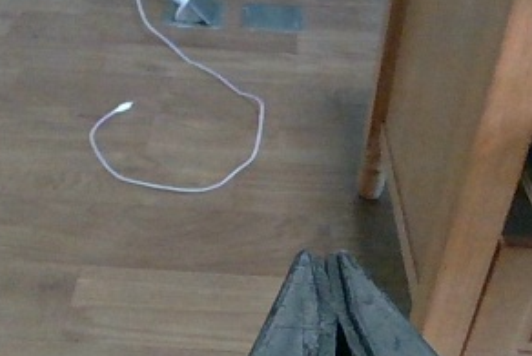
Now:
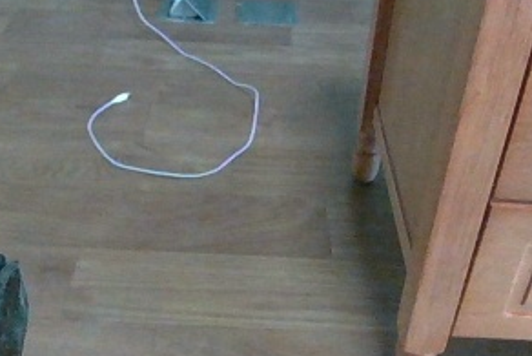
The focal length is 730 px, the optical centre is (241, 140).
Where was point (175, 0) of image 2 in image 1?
[180, 5]
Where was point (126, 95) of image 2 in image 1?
[129, 104]
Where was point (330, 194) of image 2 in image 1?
[335, 211]
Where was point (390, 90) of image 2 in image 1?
[398, 110]
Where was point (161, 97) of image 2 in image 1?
[165, 106]
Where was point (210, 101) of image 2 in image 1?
[214, 111]
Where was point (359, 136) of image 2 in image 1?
[365, 152]
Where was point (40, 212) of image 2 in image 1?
[41, 226]
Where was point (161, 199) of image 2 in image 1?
[163, 214]
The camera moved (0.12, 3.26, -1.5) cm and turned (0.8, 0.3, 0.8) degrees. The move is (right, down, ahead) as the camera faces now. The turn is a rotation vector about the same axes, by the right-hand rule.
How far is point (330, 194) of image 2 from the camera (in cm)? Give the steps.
Same point in image 1: (335, 211)
Lens distortion: small
Without the rotation = (335, 211) rotated by (-0.8, -0.3, -0.8) degrees = (332, 220)
Shift in y = 220 - 194 = 26 px
Pixels from centre = 220 - 140 = 80 px
Depth = (focal length * move down - pixels from centre * move ahead) / shift = (730 * 3.26 - 80 * (-1.5)) / 26 = (2379.8 - (-120)) / 26 = 2499.8 / 26 = 96.1 cm
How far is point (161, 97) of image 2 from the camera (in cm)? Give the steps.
Same point in image 1: (165, 106)
Lens distortion: small
Without the rotation = (165, 106) rotated by (-0.8, -0.3, -0.8) degrees = (161, 117)
Shift in y = 117 - 97 = 20 px
Pixels from centre = 117 - 140 = -23 px
Depth = (focal length * move down - pixels from centre * move ahead) / shift = (730 * 3.26 - (-23) * (-1.5)) / 20 = (2379.8 - 34.5) / 20 = 2345.3 / 20 = 117.3 cm
